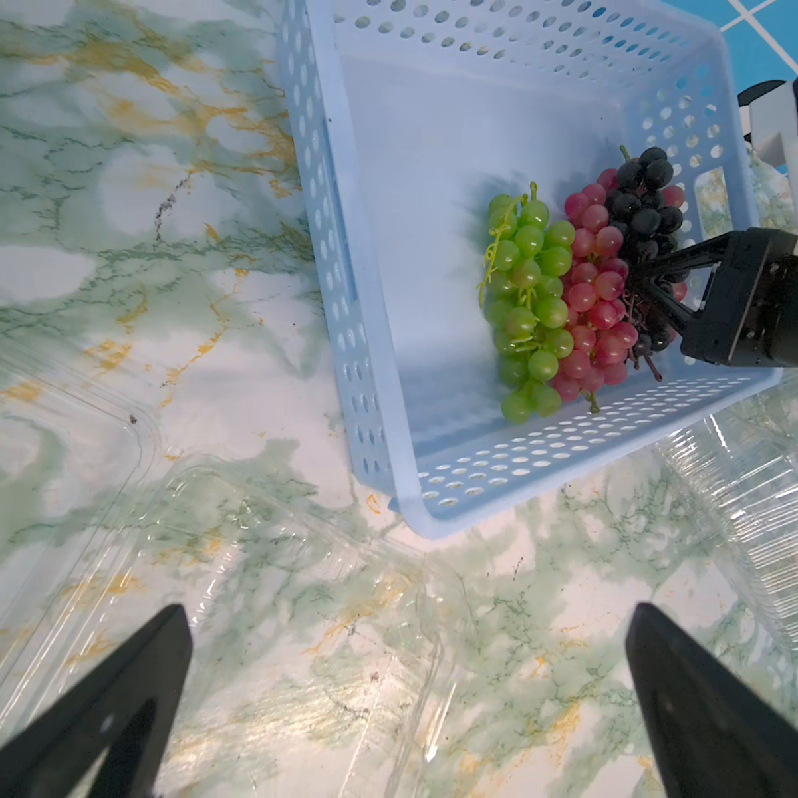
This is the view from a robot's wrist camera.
From the wrist camera view, how far is the basket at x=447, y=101 from the fingertips (inches)?

12.0

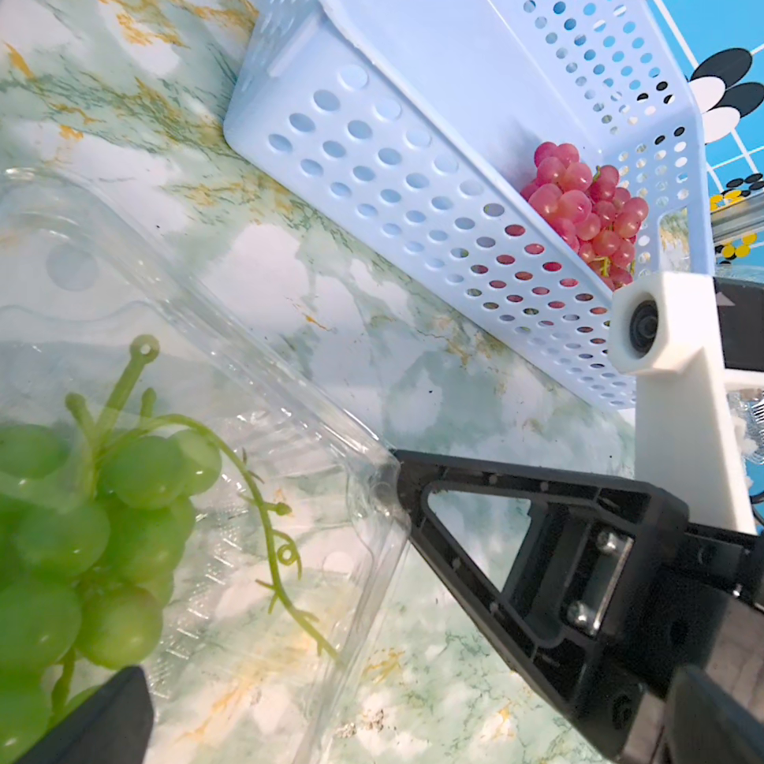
From the wrist camera view, how far is the basket at x=406, y=87 from the fingertips (inches)?

6.2

